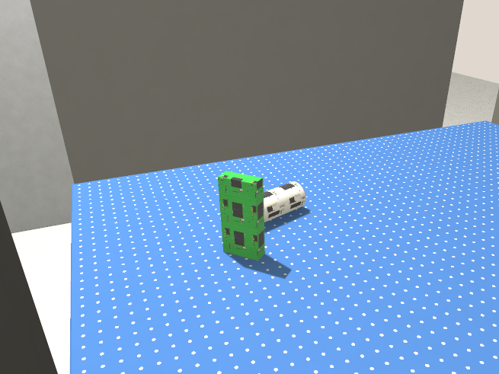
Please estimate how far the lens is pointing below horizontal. about 25 deg
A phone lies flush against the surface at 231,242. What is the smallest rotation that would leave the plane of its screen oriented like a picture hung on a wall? about 0 deg
